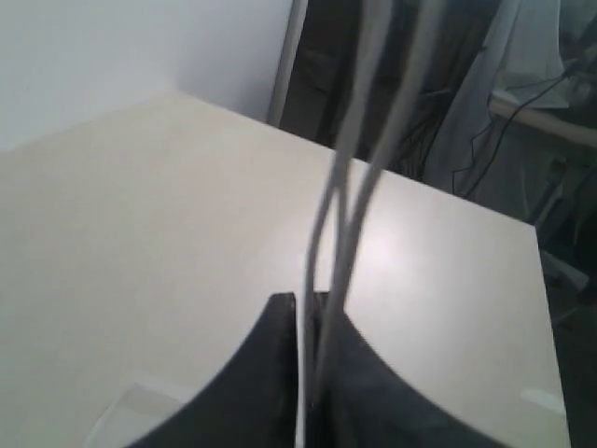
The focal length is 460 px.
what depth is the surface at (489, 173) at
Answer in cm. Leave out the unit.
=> 183.5
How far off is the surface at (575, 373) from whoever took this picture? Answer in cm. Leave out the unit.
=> 149.1
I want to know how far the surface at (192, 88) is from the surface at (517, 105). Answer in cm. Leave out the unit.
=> 118.4
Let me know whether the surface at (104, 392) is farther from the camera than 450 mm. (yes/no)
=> no
